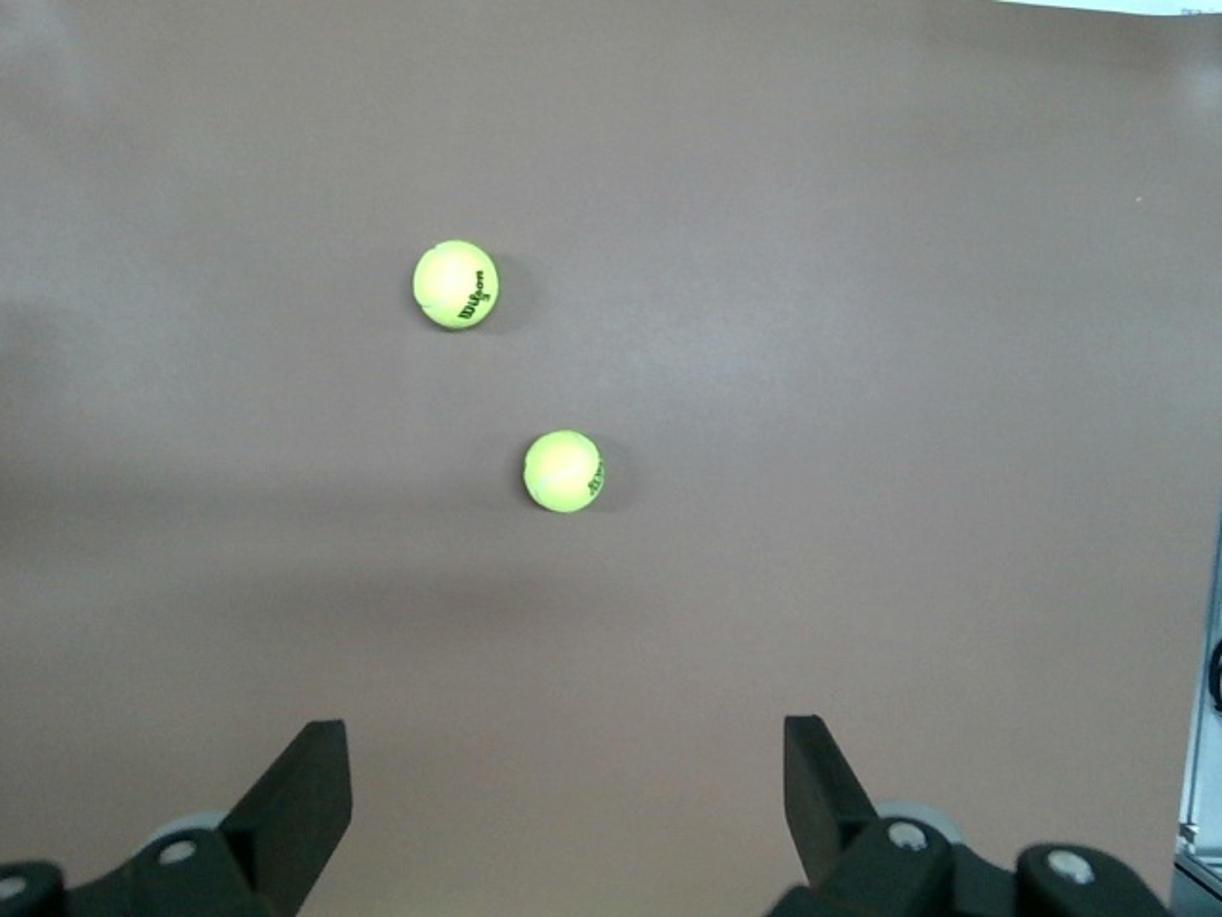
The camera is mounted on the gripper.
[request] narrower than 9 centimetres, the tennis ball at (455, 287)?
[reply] yes
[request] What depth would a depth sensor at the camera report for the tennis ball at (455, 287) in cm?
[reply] 57.8 centimetres
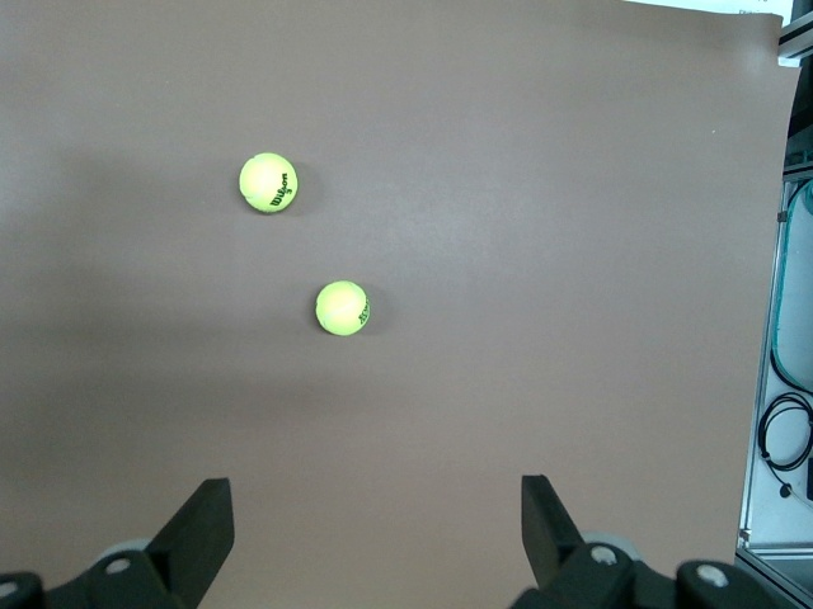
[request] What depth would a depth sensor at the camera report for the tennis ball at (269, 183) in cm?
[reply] 56.8 centimetres
